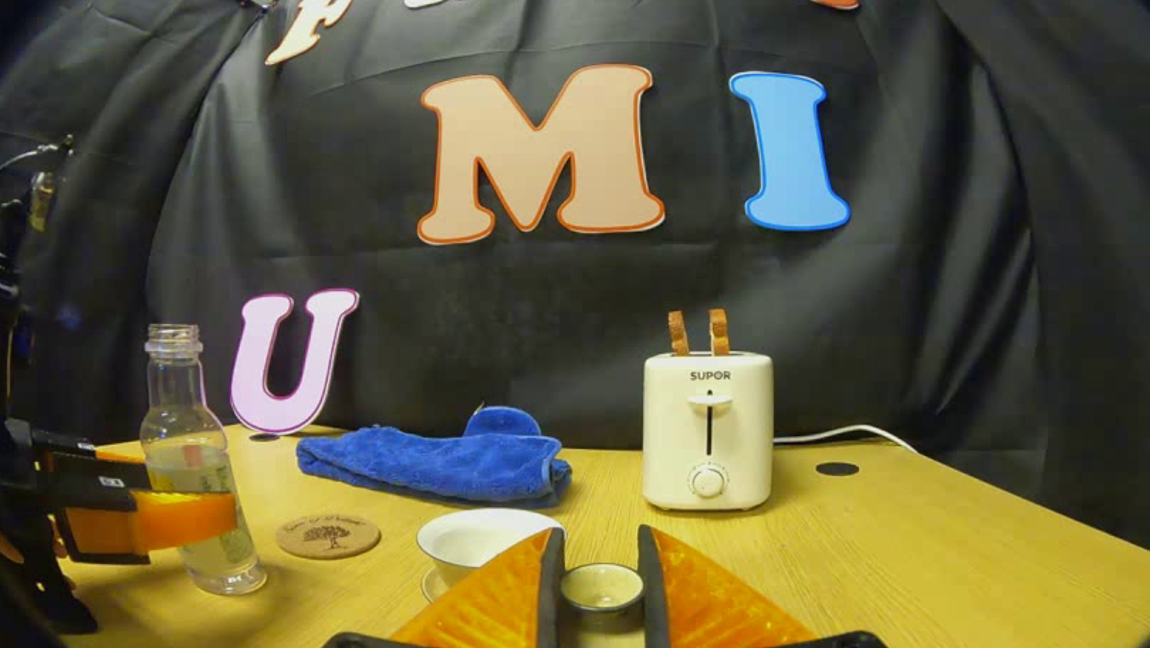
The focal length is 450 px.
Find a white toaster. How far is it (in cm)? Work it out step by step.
Location: (709, 392)
Edge pixels: (643, 431), (773, 431)
Apparent size = 773 − 643 = 130 px
Real size ≈ 12.8 cm
Depth = focal length × real size / apparent size = 450 × 12.8 / 130 = 44.3 cm
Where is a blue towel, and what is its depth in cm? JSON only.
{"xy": [487, 468], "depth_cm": 46.1}
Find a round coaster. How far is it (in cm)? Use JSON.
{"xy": [330, 535], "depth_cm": 31.4}
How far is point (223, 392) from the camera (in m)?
0.737
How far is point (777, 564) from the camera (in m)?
0.295
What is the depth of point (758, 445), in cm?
41.1
